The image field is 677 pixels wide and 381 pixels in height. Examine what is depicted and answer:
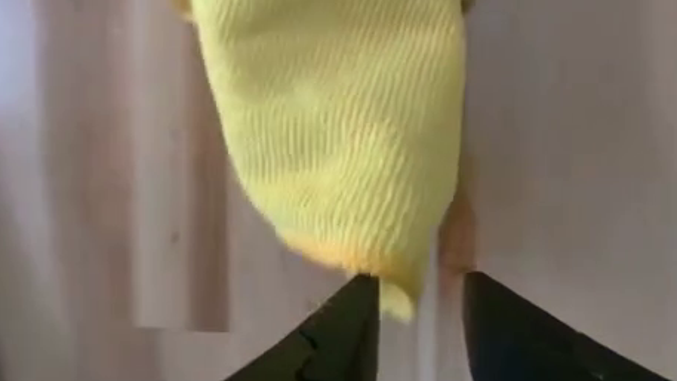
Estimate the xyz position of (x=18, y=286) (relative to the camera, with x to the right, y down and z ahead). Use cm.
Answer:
(-14.4, 4.4, 22.9)

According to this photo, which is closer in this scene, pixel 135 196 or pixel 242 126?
pixel 242 126

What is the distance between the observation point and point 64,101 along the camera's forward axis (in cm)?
22.2

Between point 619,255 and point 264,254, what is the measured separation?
0.14 meters

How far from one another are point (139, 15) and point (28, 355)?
0.16 meters

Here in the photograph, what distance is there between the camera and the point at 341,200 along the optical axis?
0.12m

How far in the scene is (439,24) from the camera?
0.443ft

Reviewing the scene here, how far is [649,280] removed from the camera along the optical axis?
0.17m

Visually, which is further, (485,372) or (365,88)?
(365,88)

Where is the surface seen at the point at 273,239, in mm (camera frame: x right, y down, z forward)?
(-27, 21, 204)

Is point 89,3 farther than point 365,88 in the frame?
Yes

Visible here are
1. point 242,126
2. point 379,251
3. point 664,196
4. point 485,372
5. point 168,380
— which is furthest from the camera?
point 168,380

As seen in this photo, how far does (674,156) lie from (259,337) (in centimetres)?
18.1

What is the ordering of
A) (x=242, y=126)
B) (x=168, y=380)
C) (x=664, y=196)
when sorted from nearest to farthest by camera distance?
(x=242, y=126) < (x=664, y=196) < (x=168, y=380)

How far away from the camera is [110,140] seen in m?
0.22

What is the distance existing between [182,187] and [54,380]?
0.359ft

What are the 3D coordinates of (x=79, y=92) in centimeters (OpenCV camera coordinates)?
(-11.1, -4.2, 22.1)

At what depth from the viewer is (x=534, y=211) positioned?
18.1cm

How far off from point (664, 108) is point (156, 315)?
224 millimetres

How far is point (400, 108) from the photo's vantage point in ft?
0.41

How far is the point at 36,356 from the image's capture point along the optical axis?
228 millimetres

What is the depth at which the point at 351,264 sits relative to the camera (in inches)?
4.64

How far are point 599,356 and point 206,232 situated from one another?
17.3 cm
